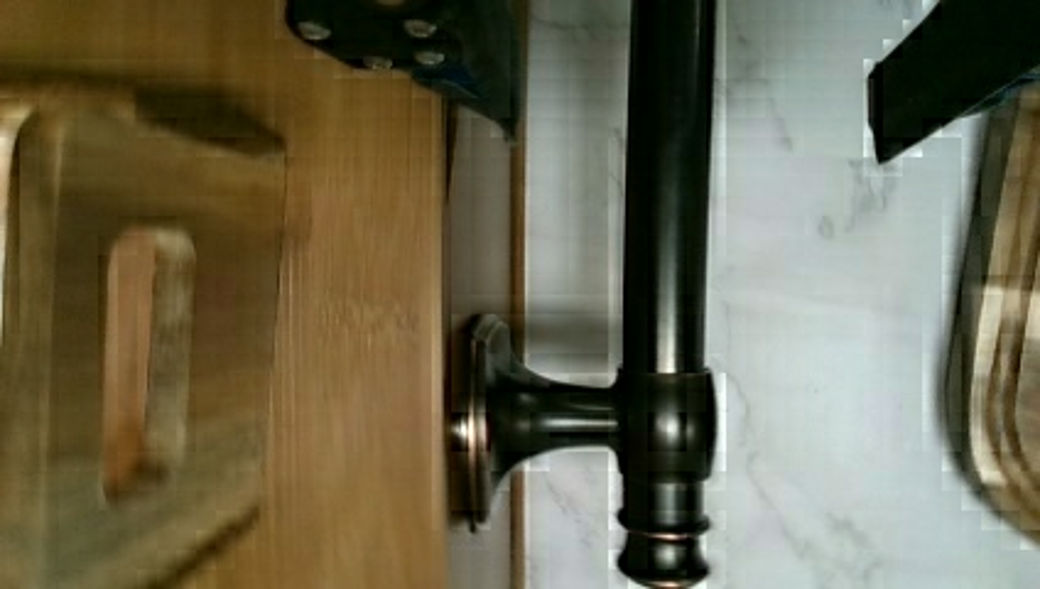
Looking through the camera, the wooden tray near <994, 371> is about 24.5 centimetres away.
